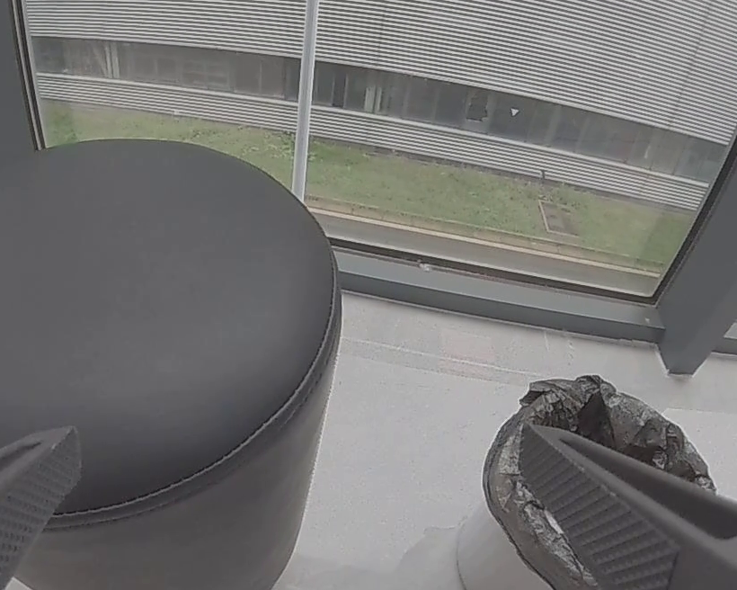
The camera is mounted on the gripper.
So how far away from us is the spot at pixel 176,67 in this picture? No need to be exact. Tell me briefly. Around 28 in.
Depth difference? the spot at pixel 679,219 vs. the spot at pixel 194,13. No need to be exact. Answer in a sentence. The gap is 7 in.
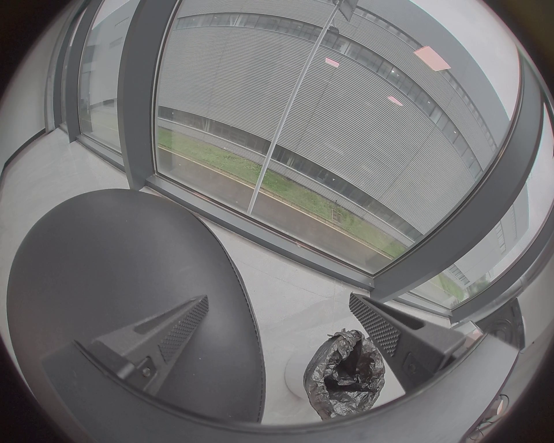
So how far away from us is the spot at pixel 388,209 in this picture? No need to be exact. Tell me briefly. Around 20 in.
Depth difference? the spot at pixel 181,122 vs. the spot at pixel 353,352. No need to be exact. Answer in a sentence. The gap is 7 in.
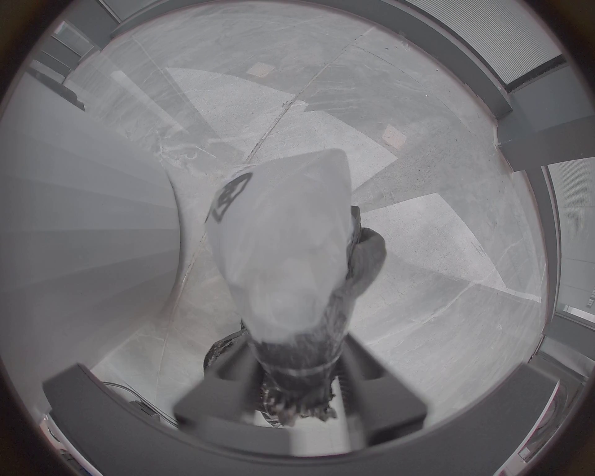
So how far away from us is the spot at pixel 232,134 in this picture? No need to be exact. Tell me briefly. Around 6 in.
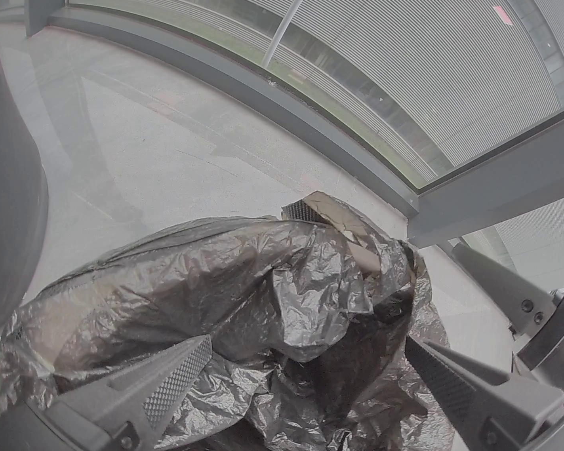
So how far away from us is the spot at pixel 363,101 in this picture? No need to be exact. Tell me briefly. Around 16 in.
